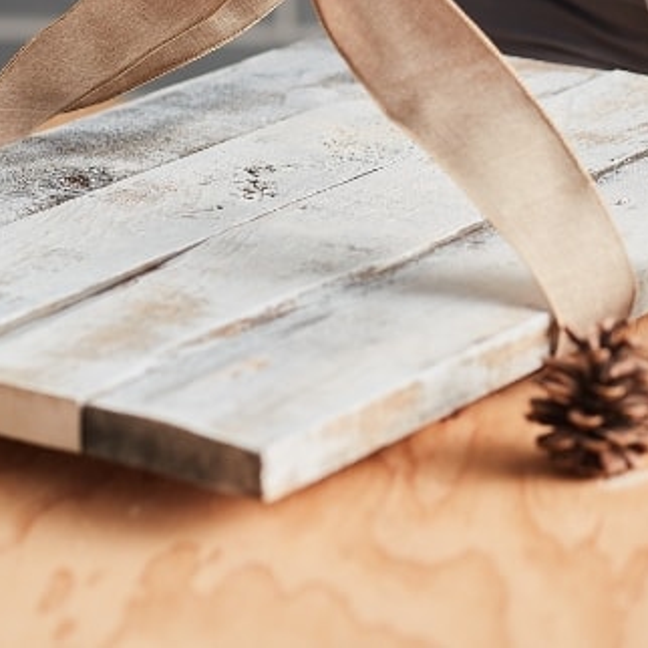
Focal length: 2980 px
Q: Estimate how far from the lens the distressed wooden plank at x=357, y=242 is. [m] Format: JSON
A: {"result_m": 1.26}
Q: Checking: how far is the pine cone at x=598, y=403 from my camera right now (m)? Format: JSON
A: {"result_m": 1.13}
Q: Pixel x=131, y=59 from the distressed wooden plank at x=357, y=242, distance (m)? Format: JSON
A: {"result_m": 0.21}
